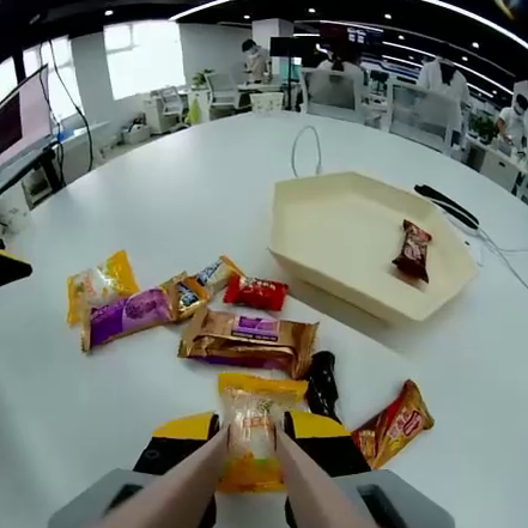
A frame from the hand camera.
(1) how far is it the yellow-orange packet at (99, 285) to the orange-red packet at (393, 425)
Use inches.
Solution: 9.2 inches
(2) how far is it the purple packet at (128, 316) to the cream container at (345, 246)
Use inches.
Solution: 7.6 inches
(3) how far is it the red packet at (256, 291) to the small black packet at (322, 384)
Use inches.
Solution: 3.1 inches
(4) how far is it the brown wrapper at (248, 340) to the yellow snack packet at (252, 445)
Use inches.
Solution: 2.4 inches
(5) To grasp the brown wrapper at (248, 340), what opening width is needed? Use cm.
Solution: 3.1 centimeters
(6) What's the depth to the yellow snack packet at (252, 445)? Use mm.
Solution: 103 millimeters
